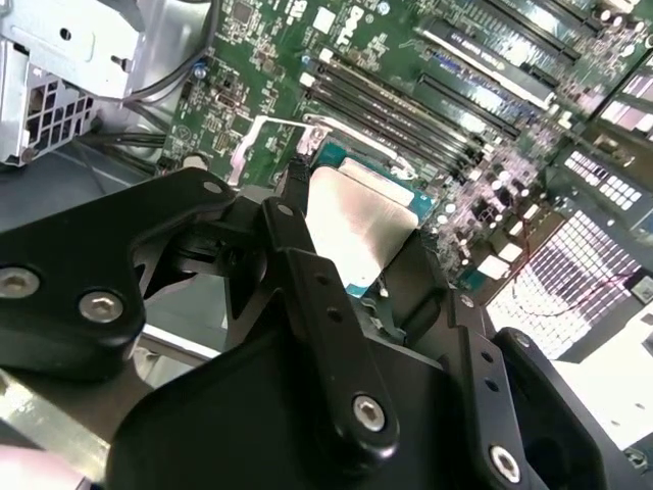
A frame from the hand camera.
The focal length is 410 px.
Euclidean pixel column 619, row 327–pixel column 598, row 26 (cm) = 20.4
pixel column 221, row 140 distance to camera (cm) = 33.0
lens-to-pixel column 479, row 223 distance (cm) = 35.7
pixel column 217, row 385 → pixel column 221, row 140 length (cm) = 29.5
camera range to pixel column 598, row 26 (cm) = 27.5
